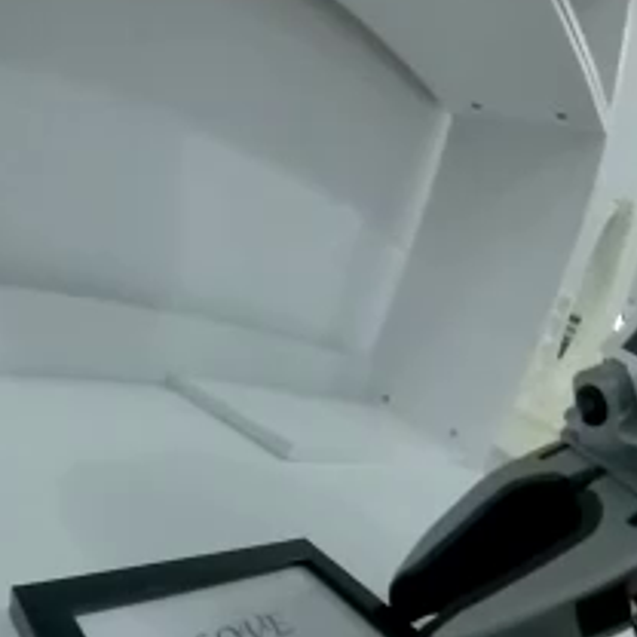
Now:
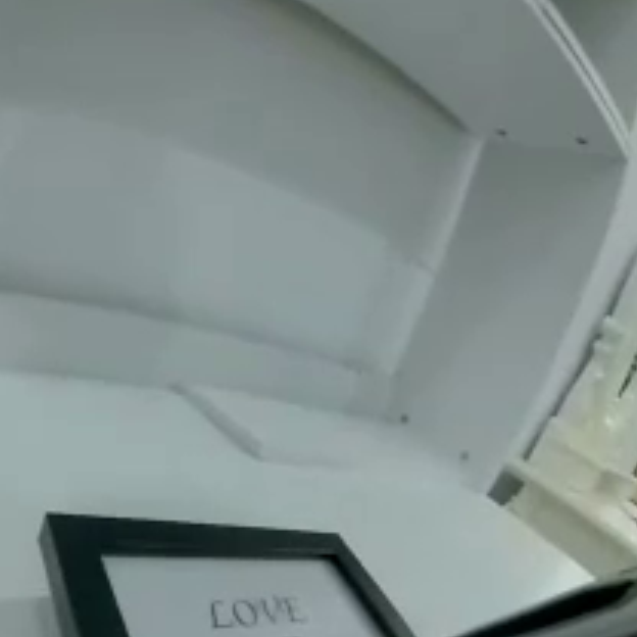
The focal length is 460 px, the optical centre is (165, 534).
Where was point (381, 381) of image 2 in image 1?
[359, 361]
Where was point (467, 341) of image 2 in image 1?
[446, 318]
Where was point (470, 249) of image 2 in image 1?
[443, 226]
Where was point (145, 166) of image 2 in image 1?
[128, 138]
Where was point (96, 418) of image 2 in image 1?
[109, 426]
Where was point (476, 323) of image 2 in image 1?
[455, 299]
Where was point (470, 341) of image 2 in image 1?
[449, 318]
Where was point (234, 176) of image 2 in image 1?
[220, 150]
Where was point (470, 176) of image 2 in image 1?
[439, 152]
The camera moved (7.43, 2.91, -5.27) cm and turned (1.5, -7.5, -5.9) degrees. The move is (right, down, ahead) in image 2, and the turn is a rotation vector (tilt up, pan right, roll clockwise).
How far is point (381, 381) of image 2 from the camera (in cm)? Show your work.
Match in image 1: (359, 361)
Lens distortion: too large to triangulate
Depth: about 69.5 cm
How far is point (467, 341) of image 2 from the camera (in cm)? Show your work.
Match in image 1: (446, 318)
Lens distortion: too large to triangulate
Depth: about 59.7 cm
